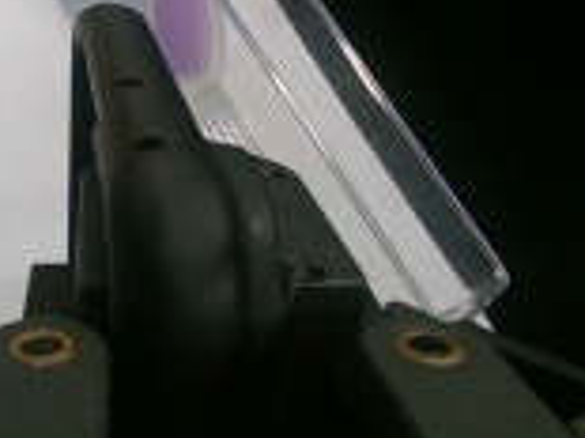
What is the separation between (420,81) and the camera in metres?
1.218

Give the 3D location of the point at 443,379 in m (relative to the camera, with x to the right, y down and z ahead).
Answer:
(0.012, 0.014, 0.075)

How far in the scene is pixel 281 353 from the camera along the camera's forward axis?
0.084 m

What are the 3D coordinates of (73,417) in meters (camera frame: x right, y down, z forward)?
(-0.017, 0.016, 0.063)

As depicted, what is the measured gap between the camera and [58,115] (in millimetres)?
346

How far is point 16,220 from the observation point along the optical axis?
0.963ft

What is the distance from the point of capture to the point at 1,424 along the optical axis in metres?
0.061

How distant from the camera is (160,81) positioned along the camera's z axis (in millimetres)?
121

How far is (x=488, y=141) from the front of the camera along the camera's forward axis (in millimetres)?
1192

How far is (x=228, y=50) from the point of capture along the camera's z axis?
1.642ft

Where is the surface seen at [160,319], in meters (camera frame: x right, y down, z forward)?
(-0.013, 0.010, 0.080)

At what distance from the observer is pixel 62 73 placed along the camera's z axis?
14.34 inches
